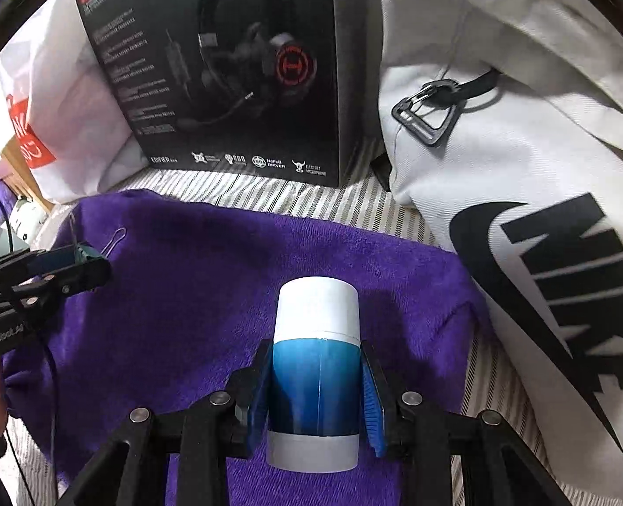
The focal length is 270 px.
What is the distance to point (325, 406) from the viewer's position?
78 mm

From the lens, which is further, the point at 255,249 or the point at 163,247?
the point at 163,247

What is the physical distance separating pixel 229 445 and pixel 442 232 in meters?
0.130

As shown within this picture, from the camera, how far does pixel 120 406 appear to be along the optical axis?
0.402ft

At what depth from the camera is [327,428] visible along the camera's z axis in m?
0.074

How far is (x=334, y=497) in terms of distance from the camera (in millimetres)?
92

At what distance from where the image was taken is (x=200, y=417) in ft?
0.198

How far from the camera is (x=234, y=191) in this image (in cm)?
21.6

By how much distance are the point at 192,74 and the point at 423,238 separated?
0.199 meters

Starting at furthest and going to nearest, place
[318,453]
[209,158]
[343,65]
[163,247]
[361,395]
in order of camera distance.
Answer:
[209,158] > [163,247] > [343,65] > [361,395] > [318,453]

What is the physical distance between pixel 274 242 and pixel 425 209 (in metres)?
0.085

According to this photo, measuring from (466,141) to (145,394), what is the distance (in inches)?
8.79

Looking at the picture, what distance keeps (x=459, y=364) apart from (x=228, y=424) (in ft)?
0.312

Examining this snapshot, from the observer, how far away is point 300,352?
8.8 cm

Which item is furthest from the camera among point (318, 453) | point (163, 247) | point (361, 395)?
point (163, 247)

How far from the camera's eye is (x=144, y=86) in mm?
159

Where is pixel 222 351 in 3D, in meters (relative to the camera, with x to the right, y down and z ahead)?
(-0.051, 0.055, 0.140)

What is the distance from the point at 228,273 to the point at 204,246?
0.082ft

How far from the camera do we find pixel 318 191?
206mm

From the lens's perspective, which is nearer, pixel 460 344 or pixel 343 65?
pixel 460 344

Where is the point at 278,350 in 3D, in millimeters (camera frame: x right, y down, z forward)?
(-12, 35, 94)

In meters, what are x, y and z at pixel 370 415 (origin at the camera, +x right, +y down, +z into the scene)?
(0.019, 0.052, 0.075)

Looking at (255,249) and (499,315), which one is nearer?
(499,315)
